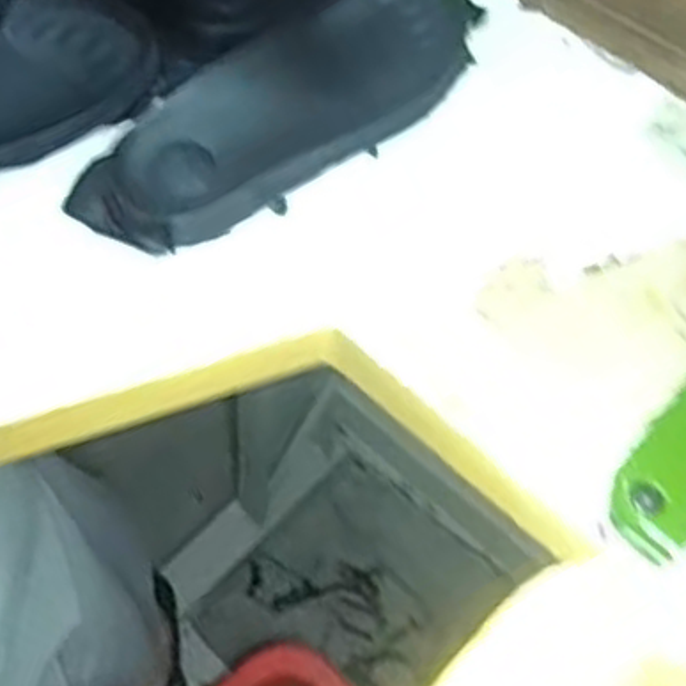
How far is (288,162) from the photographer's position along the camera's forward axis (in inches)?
20.67

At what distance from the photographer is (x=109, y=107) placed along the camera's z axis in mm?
546

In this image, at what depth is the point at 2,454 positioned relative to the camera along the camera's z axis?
479 mm

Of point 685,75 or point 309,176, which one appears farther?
point 685,75

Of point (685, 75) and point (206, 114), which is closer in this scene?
point (206, 114)

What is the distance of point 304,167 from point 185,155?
0.061 meters

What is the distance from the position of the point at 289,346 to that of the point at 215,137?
0.118m

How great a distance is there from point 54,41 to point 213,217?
0.148 meters

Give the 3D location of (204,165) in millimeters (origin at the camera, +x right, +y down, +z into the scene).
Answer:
(-70, -90, 529)

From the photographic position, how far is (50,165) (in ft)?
1.773

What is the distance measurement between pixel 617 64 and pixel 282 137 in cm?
20.5

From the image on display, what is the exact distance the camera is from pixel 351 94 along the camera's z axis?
1.837ft

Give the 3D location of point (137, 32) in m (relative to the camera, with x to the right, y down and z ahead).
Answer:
(-0.113, -0.171, 0.569)

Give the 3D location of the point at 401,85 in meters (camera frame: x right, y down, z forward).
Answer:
(0.032, -0.139, 0.567)

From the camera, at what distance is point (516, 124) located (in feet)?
1.892

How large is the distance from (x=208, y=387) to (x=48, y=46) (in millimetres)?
211

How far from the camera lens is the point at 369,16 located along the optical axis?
1.922 feet

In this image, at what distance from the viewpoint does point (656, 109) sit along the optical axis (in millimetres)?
586

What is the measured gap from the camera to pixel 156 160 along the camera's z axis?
529 millimetres

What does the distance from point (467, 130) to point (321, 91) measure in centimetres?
8.1
